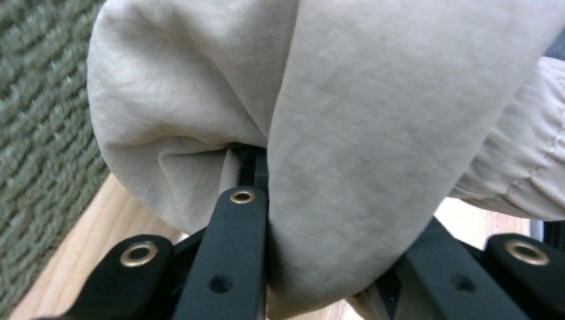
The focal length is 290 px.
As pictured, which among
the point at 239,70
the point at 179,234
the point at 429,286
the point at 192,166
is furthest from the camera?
the point at 179,234

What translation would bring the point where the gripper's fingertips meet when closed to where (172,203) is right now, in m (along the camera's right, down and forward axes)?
(-0.055, 0.016, 0.008)

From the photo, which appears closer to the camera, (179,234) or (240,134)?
(240,134)

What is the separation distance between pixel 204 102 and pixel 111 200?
0.123m

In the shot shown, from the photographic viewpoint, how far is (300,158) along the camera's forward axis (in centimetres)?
6.5

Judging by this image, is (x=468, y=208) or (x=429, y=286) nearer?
(x=429, y=286)

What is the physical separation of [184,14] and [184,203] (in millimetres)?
68

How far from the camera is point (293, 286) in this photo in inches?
2.80

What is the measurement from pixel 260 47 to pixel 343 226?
0.047 m

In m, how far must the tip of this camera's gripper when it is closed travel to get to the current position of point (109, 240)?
0.123

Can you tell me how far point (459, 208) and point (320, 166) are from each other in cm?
14.1

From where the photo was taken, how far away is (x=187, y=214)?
4.48 inches

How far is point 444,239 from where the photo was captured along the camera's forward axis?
0.208 ft

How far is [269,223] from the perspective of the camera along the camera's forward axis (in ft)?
0.240

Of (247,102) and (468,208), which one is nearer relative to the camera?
(247,102)

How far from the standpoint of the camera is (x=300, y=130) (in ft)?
0.209

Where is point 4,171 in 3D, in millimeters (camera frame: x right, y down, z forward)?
(-118, 5, 122)

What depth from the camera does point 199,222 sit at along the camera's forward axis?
0.116m

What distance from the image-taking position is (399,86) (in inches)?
2.10

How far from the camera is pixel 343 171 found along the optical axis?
0.201 feet

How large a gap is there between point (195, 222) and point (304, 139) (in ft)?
0.234

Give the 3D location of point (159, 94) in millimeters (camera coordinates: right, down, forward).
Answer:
(-36, -20, 85)

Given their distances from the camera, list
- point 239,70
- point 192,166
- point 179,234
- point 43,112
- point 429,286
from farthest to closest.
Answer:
point 179,234 > point 43,112 > point 192,166 > point 239,70 > point 429,286

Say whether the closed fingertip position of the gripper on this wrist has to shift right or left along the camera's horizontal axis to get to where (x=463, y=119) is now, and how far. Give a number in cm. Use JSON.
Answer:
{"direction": "right", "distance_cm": 2.3}

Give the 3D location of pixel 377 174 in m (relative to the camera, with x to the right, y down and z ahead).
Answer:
(0.019, 0.003, 0.059)

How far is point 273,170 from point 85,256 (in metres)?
0.143

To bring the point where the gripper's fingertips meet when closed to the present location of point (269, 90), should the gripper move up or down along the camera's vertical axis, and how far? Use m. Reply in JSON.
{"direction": "up", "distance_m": 0.021}
